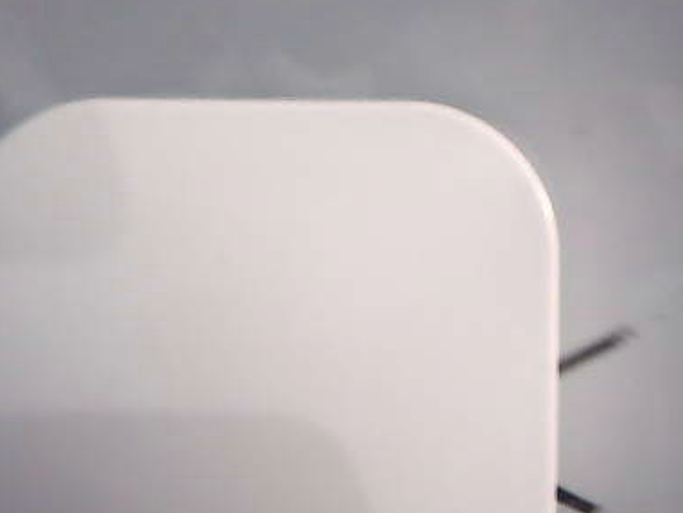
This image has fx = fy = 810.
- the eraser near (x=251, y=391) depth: 86 mm
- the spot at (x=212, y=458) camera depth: 86 mm
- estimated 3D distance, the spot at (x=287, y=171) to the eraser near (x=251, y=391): 24 mm
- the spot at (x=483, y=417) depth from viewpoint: 87 mm
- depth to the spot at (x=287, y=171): 87 mm
